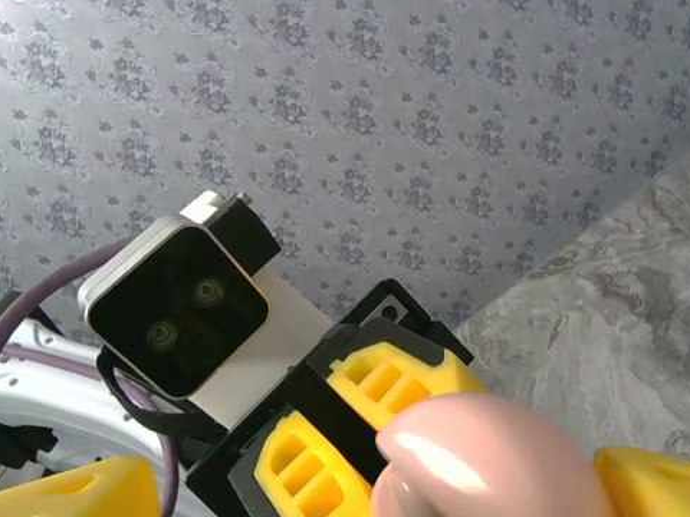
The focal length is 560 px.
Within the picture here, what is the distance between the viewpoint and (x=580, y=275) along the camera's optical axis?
26.35 inches

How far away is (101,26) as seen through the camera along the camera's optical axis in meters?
0.602

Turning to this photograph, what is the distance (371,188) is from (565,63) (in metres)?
0.290

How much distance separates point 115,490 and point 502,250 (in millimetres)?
754

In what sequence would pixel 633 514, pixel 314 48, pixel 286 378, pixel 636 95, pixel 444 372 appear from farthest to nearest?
pixel 636 95 > pixel 314 48 > pixel 286 378 > pixel 444 372 > pixel 633 514

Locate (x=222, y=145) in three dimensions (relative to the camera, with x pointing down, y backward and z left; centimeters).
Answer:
(-13.3, -66.9, 14.4)

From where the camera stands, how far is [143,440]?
32.7cm

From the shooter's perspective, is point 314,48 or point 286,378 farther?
point 314,48

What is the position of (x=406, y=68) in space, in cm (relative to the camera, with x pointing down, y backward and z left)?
(-22.6, -66.6, -7.3)

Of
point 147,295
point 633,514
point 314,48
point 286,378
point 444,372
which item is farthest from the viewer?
point 314,48

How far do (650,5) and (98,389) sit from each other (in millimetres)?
743

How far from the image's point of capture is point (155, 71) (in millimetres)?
626

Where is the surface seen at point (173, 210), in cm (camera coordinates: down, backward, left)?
(-5.8, -69.1, 20.8)

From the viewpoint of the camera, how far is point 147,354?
162 millimetres

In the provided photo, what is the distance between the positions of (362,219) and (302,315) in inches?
21.43

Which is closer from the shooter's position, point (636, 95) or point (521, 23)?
point (521, 23)

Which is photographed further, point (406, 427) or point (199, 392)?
point (199, 392)

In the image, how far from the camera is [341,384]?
0.155 m

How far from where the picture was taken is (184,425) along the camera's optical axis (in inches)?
8.90

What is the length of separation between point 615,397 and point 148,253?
0.502m

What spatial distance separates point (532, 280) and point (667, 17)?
0.374 meters

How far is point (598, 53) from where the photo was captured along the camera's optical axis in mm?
697

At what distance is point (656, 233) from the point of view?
2.095ft
